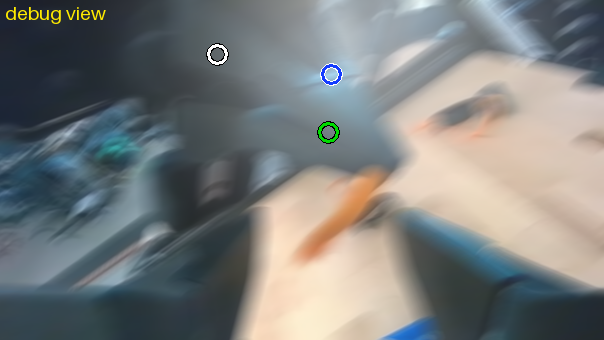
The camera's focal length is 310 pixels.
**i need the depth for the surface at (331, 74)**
0.103 m.

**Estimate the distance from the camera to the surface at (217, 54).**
0.096 m.

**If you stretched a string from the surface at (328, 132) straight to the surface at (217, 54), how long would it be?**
0.043 m.

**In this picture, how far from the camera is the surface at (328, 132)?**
0.093 m.

